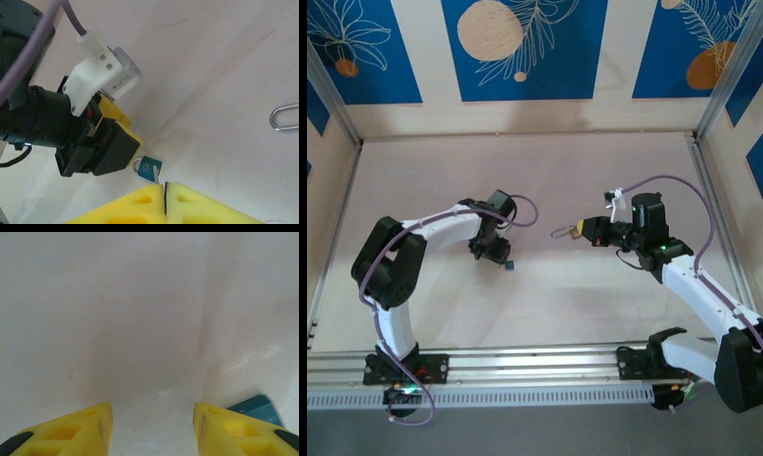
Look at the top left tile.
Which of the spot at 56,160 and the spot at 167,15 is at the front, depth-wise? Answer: spot at 56,160
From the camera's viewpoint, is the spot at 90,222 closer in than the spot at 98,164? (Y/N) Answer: Y
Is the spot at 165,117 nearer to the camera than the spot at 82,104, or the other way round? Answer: spot at 82,104
